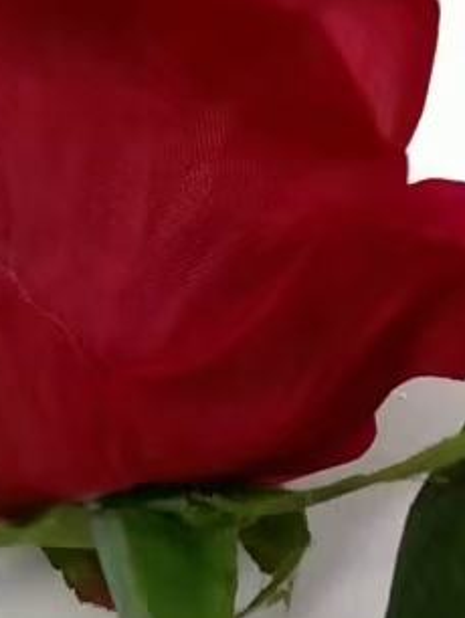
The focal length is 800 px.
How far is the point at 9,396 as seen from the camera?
7.0 centimetres

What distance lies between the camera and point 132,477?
0.252 feet

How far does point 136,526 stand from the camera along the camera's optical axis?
0.080 metres

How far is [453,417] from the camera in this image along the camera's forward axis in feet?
0.440

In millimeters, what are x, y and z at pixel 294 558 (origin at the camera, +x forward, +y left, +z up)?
(119, -10, -39)

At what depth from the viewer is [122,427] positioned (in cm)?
7.3

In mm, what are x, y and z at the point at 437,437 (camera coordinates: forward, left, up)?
(133, -35, -22)

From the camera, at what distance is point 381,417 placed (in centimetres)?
13.3

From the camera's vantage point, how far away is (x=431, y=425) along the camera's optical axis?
0.437ft

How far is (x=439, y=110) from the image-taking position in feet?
0.489

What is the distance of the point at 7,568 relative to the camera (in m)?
0.118

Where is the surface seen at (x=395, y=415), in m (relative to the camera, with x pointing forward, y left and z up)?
(0.133, -0.028, -0.018)
